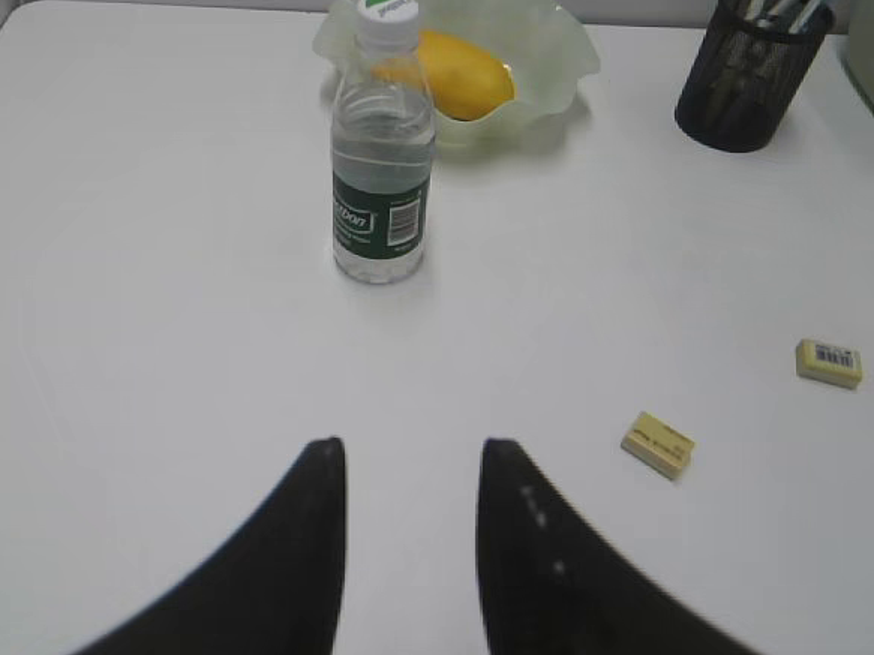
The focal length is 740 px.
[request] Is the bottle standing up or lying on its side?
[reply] It is standing upright.
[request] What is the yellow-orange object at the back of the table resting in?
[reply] a pale, wavy-edged bowl
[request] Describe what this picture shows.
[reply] Two dark gripper fingers reach over a white table that holds a clear plastic bottle, a pale bowl with a yellow-orange object in it, a black holder and two small yellowish blocks.
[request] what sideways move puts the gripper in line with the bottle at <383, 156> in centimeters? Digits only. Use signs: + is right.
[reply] -1.1
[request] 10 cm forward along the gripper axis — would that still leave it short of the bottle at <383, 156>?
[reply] Yes.
